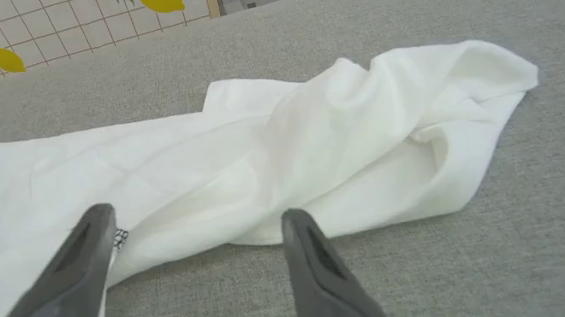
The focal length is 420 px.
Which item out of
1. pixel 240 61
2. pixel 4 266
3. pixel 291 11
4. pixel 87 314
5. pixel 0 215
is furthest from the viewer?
pixel 291 11

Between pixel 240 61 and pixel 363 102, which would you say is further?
pixel 240 61

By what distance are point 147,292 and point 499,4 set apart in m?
0.250

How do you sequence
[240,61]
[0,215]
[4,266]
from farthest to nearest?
[240,61]
[0,215]
[4,266]

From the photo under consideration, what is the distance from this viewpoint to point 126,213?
0.164 m

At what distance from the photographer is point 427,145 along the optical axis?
17.4cm

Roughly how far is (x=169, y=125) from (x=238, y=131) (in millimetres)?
40

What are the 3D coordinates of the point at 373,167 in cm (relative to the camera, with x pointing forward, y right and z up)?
(17.1, 3.3, -0.4)

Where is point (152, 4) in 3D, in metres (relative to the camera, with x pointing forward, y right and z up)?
(0.756, -0.236, 0.285)

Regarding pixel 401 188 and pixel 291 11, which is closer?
pixel 401 188

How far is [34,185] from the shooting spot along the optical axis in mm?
183

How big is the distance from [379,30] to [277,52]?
0.057m

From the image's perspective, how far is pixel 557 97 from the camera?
0.215 m

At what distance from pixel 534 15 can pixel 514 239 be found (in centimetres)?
15.4

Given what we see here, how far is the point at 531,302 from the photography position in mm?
149

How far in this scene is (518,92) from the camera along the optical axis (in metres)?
0.213

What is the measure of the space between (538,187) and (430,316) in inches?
2.76

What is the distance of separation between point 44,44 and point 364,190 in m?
0.790

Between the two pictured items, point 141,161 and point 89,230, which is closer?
point 89,230

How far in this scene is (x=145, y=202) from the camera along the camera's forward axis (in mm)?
167

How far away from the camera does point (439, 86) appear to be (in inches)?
7.05

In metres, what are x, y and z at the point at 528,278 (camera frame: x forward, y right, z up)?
(0.154, 0.078, -0.039)

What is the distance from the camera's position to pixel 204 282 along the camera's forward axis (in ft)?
0.482
